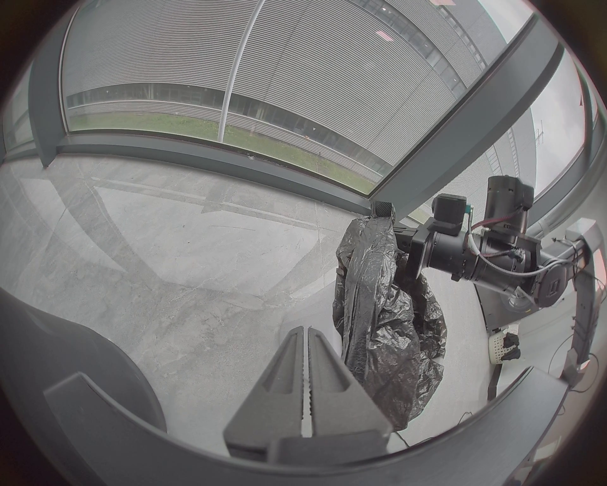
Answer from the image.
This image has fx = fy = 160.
### Work out how far the spot at (301, 288) is from the spot at (293, 249). (Unit: inches)
4.1

### Relative to the camera, is the spot at (395, 201) farther off than the spot at (264, 323)? True or false?
true

### Can you see whether the spot at (238, 271) or the spot at (301, 288) is farther from the camera?
spot at (301, 288)

